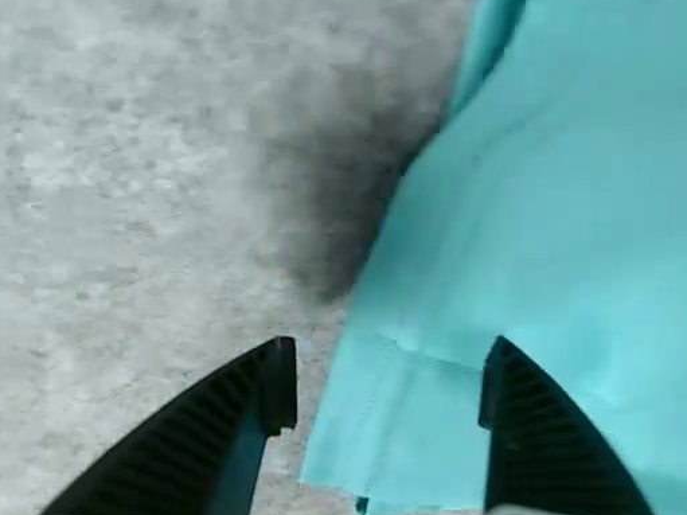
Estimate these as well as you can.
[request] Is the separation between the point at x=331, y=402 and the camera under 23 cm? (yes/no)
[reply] Yes.
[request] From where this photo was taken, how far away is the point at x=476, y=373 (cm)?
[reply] Roughly 15.5 cm.
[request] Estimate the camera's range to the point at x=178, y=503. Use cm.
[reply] The point at x=178, y=503 sits about 8.3 cm away.
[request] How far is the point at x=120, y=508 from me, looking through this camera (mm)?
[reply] The point at x=120, y=508 sits about 81 mm away.
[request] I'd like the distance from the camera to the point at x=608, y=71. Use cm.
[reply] The camera is 10.9 cm from the point at x=608, y=71.
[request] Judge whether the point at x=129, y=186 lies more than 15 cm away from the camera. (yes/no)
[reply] No.
